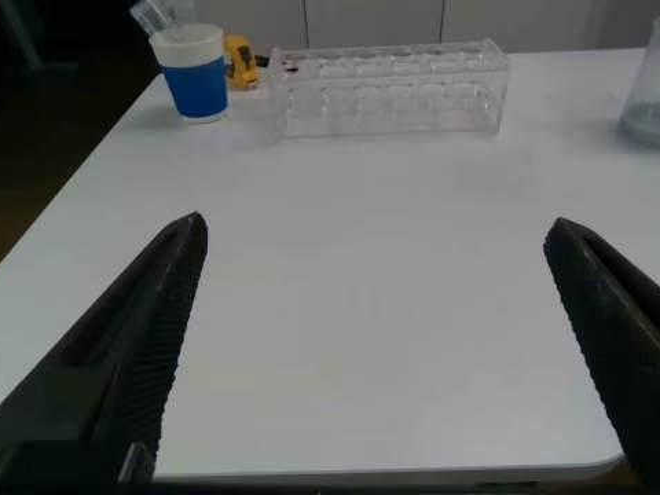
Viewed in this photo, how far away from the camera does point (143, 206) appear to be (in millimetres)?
392

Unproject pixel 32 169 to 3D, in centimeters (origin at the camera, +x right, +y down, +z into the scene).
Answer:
(-132.6, -34.6, 197.6)

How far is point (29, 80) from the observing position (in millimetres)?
2794

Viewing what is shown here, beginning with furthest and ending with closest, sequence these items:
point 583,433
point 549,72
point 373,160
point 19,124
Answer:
point 19,124 → point 549,72 → point 373,160 → point 583,433

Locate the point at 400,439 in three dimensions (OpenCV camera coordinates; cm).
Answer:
(3.6, 9.6, 22.1)

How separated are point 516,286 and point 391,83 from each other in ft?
0.79

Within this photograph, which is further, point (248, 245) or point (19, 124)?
point (19, 124)

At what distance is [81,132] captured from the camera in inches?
87.56

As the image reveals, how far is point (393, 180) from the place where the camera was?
0.40m

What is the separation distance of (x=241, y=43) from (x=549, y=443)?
1.802ft

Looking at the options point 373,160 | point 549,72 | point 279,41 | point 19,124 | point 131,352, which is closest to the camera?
point 131,352

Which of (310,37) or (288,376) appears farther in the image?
(310,37)

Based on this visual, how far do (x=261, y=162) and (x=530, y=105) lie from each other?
0.31 meters

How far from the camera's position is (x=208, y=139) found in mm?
484

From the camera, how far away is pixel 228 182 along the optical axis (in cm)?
41.5

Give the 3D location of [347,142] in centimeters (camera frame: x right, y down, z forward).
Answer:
(1.8, -10.9, 46.1)

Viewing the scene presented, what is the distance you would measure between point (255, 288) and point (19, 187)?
2024mm

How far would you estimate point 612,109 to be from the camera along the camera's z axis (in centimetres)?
48.9

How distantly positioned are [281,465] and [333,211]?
209 mm

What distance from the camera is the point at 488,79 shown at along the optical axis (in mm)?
432

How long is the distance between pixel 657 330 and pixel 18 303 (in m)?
0.36

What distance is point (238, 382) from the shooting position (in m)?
0.25

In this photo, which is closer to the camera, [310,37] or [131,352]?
[131,352]
